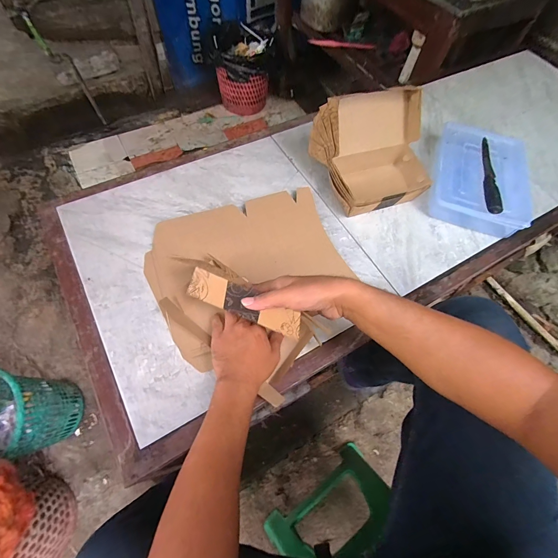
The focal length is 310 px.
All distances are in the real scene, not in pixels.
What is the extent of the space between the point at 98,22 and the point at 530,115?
5.721ft

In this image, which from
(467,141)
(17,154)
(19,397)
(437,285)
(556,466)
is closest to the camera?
(556,466)

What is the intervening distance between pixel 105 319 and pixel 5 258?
1101 millimetres

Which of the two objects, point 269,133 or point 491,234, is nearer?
point 491,234

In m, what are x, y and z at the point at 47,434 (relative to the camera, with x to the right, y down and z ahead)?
(-0.668, 0.447, 0.893)

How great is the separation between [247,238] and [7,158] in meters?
1.555

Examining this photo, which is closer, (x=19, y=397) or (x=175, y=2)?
(x=19, y=397)

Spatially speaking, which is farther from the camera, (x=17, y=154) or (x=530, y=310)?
(x=17, y=154)

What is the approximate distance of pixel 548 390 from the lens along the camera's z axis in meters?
0.311

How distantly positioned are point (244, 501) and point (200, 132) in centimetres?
161.8

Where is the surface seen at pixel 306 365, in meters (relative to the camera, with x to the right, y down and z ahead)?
(0.045, 0.145, 0.516)

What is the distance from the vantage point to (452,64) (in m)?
1.277

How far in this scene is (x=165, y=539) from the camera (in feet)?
0.953

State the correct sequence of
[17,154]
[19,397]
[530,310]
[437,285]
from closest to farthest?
[437,285] < [19,397] < [530,310] < [17,154]

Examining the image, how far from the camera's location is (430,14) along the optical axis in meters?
0.920

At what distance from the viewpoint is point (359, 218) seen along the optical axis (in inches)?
26.07

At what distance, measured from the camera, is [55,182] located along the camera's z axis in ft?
4.655

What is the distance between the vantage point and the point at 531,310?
1321mm

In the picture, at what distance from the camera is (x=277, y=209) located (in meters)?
0.645

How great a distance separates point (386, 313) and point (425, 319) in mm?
44

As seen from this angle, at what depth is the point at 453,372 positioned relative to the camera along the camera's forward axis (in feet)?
1.155

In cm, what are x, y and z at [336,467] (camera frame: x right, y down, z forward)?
(18.6, 60.9, 100.2)

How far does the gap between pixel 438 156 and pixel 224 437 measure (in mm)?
723
